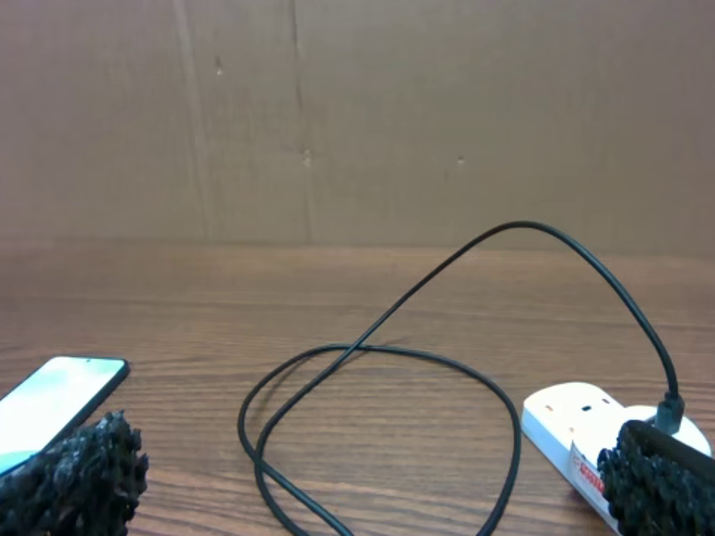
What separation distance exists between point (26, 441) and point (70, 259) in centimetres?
36.3

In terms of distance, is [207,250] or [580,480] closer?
[580,480]

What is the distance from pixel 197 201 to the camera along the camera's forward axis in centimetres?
66.6

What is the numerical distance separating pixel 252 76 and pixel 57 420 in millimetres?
419

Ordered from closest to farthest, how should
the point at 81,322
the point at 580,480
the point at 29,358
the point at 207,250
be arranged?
1. the point at 580,480
2. the point at 29,358
3. the point at 81,322
4. the point at 207,250

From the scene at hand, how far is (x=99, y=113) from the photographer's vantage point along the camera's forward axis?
0.638 metres

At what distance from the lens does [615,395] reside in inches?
14.35

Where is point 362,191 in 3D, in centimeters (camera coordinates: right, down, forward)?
(0.7, -9.8, 62.0)

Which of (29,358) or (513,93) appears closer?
(29,358)

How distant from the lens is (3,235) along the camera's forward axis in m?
0.741

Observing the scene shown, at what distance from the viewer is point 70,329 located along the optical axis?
495 millimetres

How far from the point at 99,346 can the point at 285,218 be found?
278 mm

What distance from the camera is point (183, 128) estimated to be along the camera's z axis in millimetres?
627

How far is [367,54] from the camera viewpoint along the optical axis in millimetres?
552

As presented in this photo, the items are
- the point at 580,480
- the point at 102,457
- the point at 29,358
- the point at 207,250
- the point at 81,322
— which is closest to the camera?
the point at 102,457

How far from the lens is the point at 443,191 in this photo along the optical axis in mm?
602

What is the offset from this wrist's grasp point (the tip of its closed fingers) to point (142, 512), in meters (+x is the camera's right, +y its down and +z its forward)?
(-0.135, 0.114, 0.203)

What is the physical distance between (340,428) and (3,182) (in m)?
0.648

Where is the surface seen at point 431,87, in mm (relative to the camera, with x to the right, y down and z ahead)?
(86, -210, 555)

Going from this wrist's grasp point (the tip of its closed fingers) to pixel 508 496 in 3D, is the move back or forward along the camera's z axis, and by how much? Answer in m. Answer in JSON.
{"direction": "forward", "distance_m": 0.195}

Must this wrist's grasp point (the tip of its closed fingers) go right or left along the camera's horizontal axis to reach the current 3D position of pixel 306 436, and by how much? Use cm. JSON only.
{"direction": "left", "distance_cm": 4.1}

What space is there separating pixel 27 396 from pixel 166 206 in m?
0.343

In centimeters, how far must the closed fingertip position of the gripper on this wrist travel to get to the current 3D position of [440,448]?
25.7

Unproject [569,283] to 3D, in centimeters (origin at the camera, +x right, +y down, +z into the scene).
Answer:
(23.9, 1.8, 53.0)

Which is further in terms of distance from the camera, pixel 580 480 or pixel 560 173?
pixel 560 173

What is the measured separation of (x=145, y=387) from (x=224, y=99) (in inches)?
14.38

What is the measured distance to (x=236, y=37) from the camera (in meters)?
0.570
